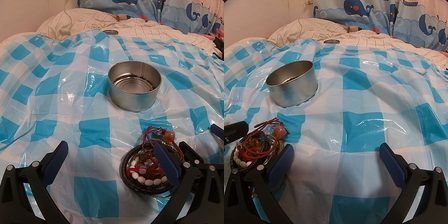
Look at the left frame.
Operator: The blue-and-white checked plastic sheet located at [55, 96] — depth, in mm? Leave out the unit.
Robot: 185
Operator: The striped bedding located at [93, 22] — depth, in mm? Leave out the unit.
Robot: 593
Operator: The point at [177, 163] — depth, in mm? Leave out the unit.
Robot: 66
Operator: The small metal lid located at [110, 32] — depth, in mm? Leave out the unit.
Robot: 517
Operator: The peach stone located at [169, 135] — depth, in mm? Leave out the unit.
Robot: 137
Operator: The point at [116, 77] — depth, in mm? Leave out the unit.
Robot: 220
